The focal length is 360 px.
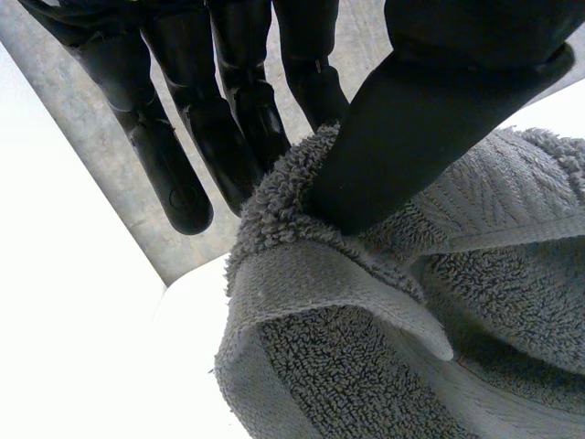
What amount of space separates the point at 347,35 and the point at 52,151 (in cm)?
54.6

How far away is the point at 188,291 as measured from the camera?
666 mm

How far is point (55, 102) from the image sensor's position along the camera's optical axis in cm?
62.8

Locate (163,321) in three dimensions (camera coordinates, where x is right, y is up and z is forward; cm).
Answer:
(-22.0, -16.7, 60.4)

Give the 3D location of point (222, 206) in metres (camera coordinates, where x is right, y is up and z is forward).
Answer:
(-0.141, 0.032, 0.715)

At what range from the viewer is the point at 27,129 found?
560 mm

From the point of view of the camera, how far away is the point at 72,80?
0.622 m

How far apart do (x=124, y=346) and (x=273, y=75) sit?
1.689 ft

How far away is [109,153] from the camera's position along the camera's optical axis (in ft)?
2.176

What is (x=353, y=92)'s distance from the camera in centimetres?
67.0

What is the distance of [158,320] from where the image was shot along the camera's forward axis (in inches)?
24.22

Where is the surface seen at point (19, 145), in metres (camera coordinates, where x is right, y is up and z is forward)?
(-0.405, 0.114, 0.526)

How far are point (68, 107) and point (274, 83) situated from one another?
1.216ft

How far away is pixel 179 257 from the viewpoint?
2.423 ft

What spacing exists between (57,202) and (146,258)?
21.4cm

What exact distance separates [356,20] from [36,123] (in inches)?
22.61

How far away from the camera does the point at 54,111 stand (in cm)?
63.2

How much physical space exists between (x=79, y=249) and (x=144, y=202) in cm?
17.7
